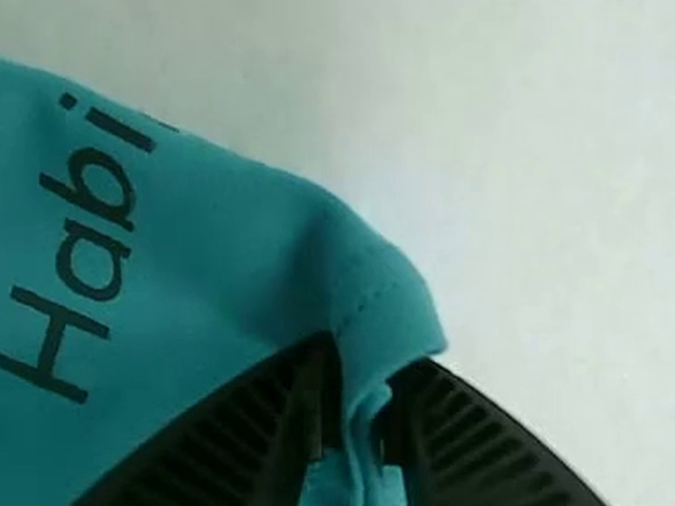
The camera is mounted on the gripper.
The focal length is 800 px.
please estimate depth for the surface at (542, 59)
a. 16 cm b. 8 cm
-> a
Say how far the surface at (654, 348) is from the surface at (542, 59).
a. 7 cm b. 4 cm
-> a
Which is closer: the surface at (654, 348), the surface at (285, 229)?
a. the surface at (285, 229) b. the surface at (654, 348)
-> a
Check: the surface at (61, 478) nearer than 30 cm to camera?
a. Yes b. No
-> a
